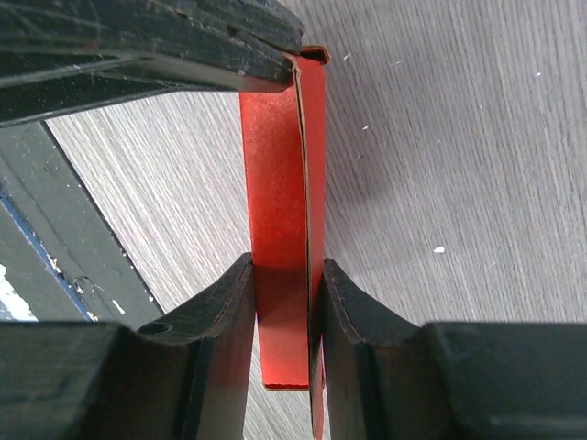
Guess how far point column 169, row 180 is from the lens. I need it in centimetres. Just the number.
21.1
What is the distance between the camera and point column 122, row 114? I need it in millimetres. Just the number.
199
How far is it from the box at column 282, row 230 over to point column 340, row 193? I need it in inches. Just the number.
3.4
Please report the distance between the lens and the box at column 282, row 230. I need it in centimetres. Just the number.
11.7
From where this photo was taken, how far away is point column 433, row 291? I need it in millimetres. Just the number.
212
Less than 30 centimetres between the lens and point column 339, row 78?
yes
